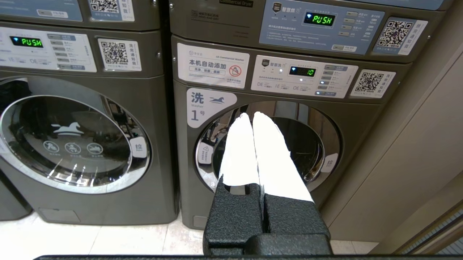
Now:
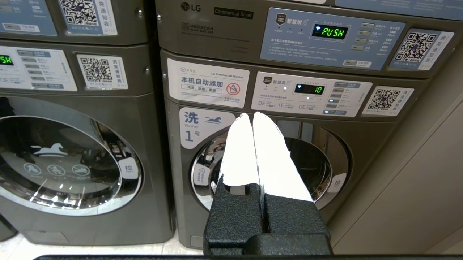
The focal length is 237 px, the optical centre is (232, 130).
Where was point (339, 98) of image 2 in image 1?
[329, 80]
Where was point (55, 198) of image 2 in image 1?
[70, 177]
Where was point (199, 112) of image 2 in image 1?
[204, 92]
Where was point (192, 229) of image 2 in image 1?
[195, 210]
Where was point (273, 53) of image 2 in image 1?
[270, 38]
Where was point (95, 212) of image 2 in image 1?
[105, 190]
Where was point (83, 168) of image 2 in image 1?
[97, 146]
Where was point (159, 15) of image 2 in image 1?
[171, 3]
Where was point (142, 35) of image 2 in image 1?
[155, 22]
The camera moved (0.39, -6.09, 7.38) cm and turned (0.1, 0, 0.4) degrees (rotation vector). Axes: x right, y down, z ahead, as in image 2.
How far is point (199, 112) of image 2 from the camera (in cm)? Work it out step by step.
Same point in image 1: (204, 92)
Lens distortion: small
With the camera's turn undone = (204, 92) rotated by (-0.1, 0, -0.4) degrees = (204, 93)
Parallax in y = 93 - 112 = -19 px
Pixels from centre = 93 - 130 = -37 px
Depth = (focal length * move down - pixels from centre * move ahead) / parallax = (237 * (-6.09) - (-37) * 7.38) / (-19) = (-1443.33 - (-273.06)) / (-19) = -1170.27 / (-19) = 61.6 cm
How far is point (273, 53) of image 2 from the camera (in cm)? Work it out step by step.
Same point in image 1: (270, 38)
Lens distortion: small
With the camera's turn undone = (270, 38) rotated by (-0.1, 0, -0.4) degrees = (269, 38)
Parallax in y = 38 - 53 = -15 px
Pixels from centre = 38 - 130 = -92 px
Depth = (focal length * move down - pixels from centre * move ahead) / parallax = (237 * (-6.09) - (-92) * 7.38) / (-15) = (-1443.33 - (-678.96)) / (-15) = -764.37 / (-15) = 51.0 cm
